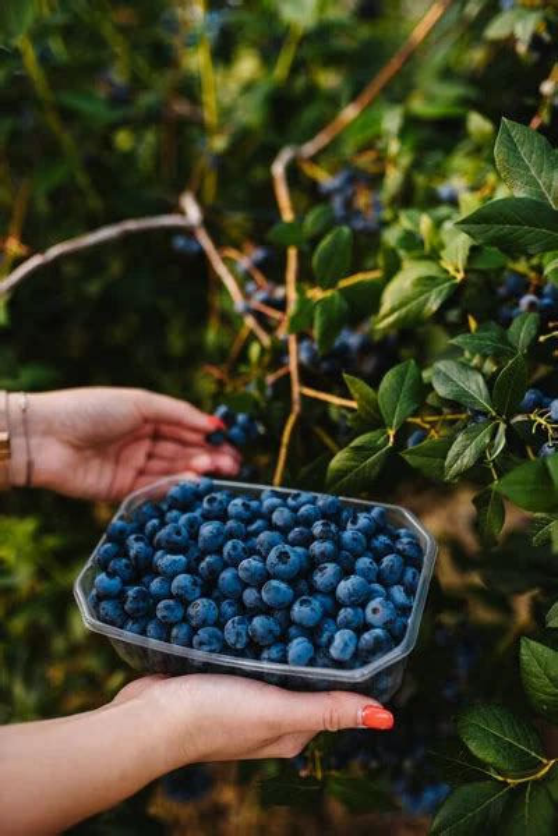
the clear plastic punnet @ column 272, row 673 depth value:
56.3 cm
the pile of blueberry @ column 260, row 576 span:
16.7 cm
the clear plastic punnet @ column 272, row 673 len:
17.2 cm
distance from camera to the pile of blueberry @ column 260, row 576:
57.7 cm
